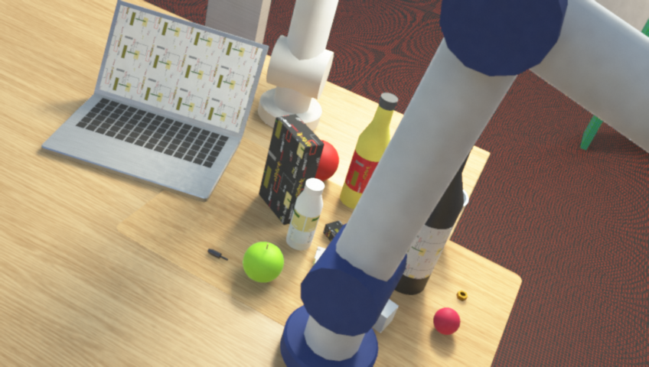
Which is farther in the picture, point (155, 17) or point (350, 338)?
point (155, 17)

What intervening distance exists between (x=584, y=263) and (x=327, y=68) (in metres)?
1.752

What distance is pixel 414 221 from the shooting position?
0.770 meters

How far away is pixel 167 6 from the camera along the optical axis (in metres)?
3.579

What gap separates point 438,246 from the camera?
1.058 metres

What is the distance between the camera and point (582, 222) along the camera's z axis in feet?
9.502

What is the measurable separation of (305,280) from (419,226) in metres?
0.165

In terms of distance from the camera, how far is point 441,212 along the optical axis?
101.0cm

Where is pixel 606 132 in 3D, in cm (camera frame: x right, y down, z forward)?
(152.4, -27.5, 363.2)

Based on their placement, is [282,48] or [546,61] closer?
[546,61]

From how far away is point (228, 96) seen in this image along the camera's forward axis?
1326 millimetres

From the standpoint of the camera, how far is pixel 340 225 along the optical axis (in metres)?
1.184

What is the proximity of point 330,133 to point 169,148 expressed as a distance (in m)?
0.362

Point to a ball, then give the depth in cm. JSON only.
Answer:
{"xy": [446, 321], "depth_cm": 104.2}

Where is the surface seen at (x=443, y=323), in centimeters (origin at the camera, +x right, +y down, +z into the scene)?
(18.5, 21.7, 104.3)

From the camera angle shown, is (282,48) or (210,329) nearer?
(210,329)

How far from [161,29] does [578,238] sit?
2088 millimetres

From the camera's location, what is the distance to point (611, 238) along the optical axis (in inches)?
112.49
